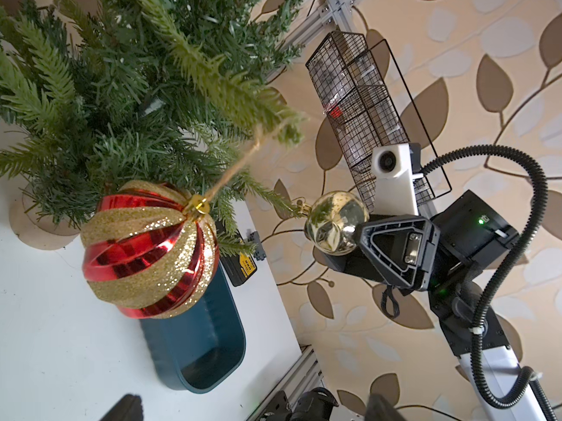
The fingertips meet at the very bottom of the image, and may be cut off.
Check whether the end effector's approach axis comes within 1.9 in of the shiny gold ball at 337,213. Reply YES or NO. NO
If the end effector travels 10 in straight along where it's pointed, does it stop short of the shiny gold ball at 337,213? Reply YES or NO. NO
